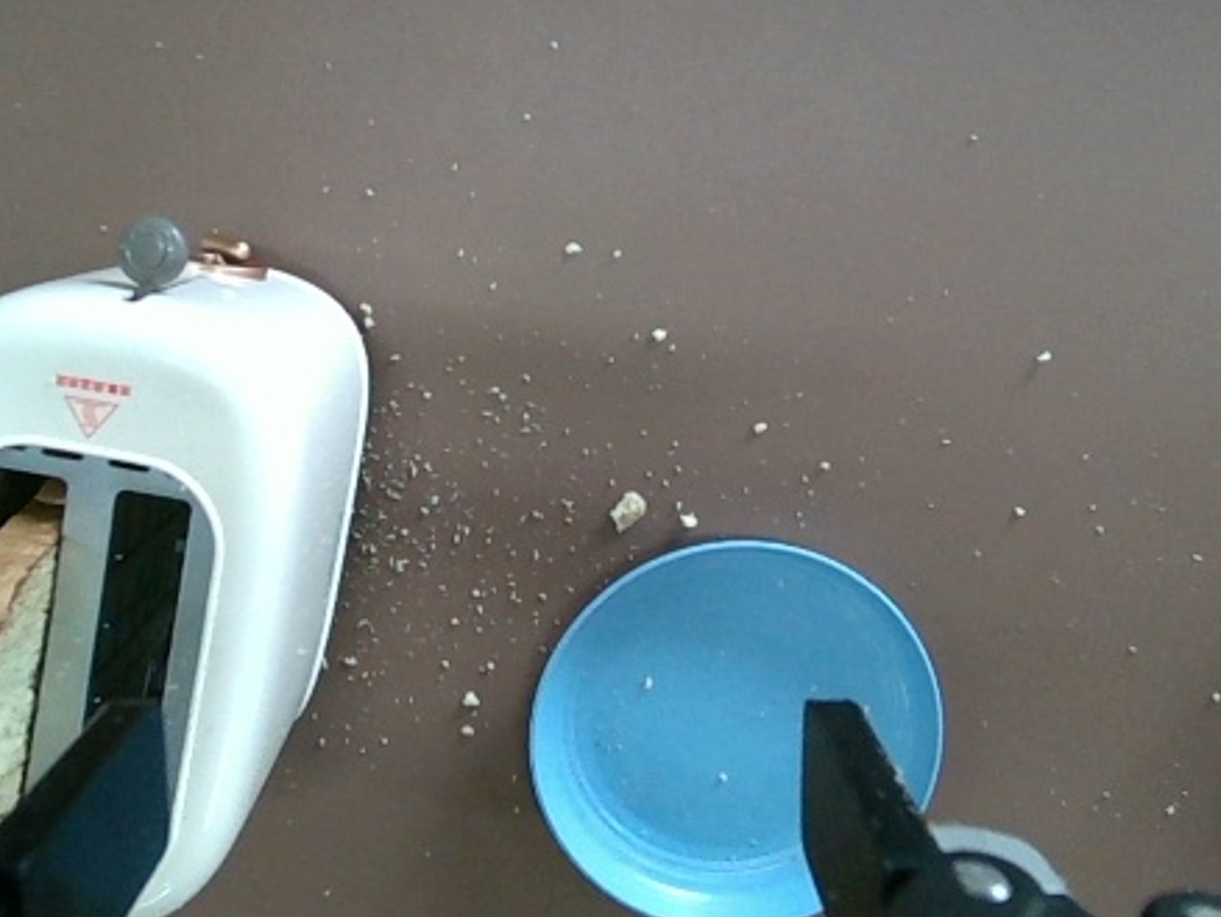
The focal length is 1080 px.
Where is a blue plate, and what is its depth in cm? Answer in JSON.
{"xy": [728, 723], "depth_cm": 53.0}
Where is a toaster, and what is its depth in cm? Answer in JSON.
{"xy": [188, 475], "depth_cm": 34.9}
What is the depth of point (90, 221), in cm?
49.7
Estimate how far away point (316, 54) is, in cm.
49.3
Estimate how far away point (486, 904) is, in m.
0.543
